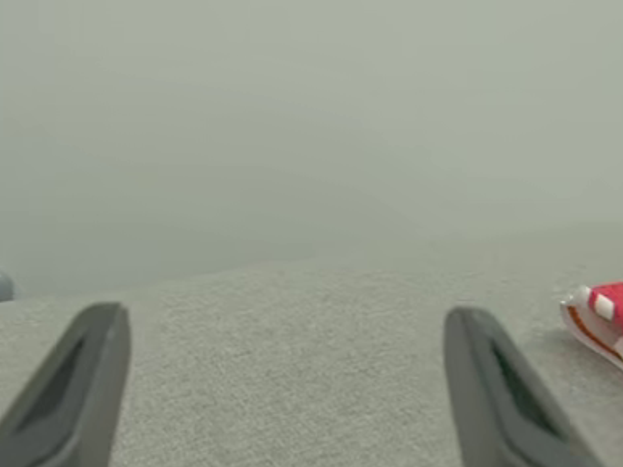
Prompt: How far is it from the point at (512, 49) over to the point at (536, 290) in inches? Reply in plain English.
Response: The point at (536, 290) lies at a distance from the point at (512, 49) of about 19.5 in.

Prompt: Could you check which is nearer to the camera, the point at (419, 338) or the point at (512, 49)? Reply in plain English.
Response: Comparing the point at (419, 338) with the point at (512, 49), the nearer to the camera is the point at (419, 338).

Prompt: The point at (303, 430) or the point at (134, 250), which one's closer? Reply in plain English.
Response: Between the point at (134, 250) and the point at (303, 430), the one more in the foreground is the point at (303, 430).

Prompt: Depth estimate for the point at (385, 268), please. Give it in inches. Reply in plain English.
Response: From where the picture was taken, the point at (385, 268) is about 18.3 in away.

